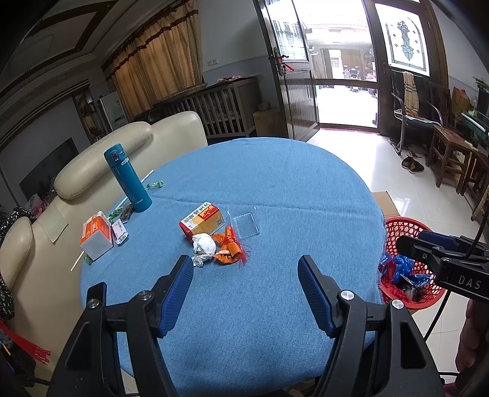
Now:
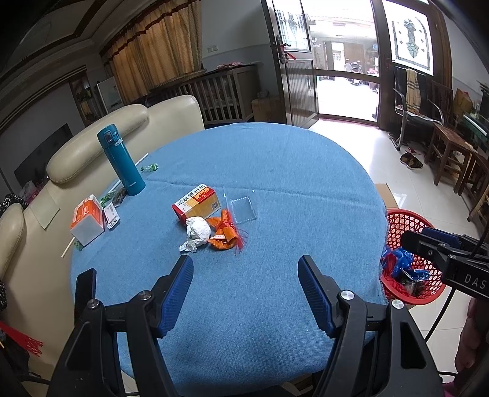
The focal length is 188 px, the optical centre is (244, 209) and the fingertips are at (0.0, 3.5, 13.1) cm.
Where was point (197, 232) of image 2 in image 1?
[203, 248]
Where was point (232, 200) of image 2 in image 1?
[235, 217]
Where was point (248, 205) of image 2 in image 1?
[251, 221]
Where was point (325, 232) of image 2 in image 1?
[324, 244]
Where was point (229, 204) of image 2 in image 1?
[233, 220]
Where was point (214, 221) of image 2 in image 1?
[219, 237]
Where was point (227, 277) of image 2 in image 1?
[233, 289]
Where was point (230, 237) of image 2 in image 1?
[234, 252]
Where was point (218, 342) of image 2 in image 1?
[224, 349]
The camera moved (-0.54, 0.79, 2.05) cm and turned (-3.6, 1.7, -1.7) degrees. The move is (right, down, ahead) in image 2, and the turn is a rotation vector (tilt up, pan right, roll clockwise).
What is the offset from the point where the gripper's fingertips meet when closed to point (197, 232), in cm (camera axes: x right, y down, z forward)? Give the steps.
Match in image 1: (203, 248)
Lens distortion: small
With the camera's turn undone = (203, 248) rotated by (3.6, -1.7, 1.7) degrees = (197, 235)
Shift in y = 235 - 232 = 3 px, too small to triangulate
Estimated depth ~ 29.1 cm
Right of the camera = (x - centre x) * depth / focal length = (197 - 244) * 29.1 / 188 = -7.3 cm
Down from the camera = (y - centre y) * depth / focal length = (232 - 209) * 29.1 / 188 = 3.6 cm
From the fingertips = (right, down, depth) - fingertips = (-7.3, 3.6, 29.1) - (0.0, 3.5, 13.1) = (-7.3, 0.1, 16.0) cm
Is that point where the fingertips would close? no
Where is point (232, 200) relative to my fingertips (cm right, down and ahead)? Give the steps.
Match in image 1: (235, 217)
Lens distortion: small
With the camera's turn undone = (235, 217) rotated by (3.6, -1.7, 1.7) degrees = (229, 205)
Shift in y = 205 - 200 = 5 px, too small to triangulate
Estimated depth ~ 39.1 cm
Right of the camera = (x - centre x) * depth / focal length = (232 - 244) * 39.1 / 188 = -2.5 cm
Down from the camera = (y - centre y) * depth / focal length = (200 - 209) * 39.1 / 188 = -1.9 cm
From the fingertips = (right, down, depth) - fingertips = (-2.5, -1.9, 39.1) - (0.0, 3.5, 13.1) = (-2.5, -5.4, 26.0) cm
Is that point where the fingertips would close? no
